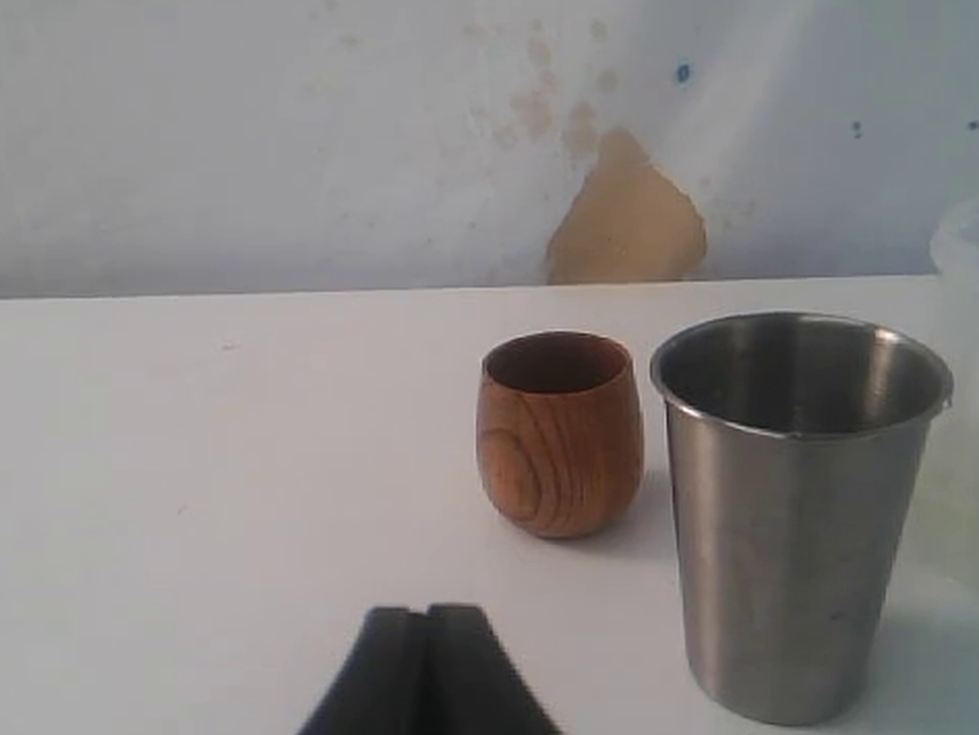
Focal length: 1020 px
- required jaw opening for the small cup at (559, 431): 7 centimetres
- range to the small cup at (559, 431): 40 centimetres
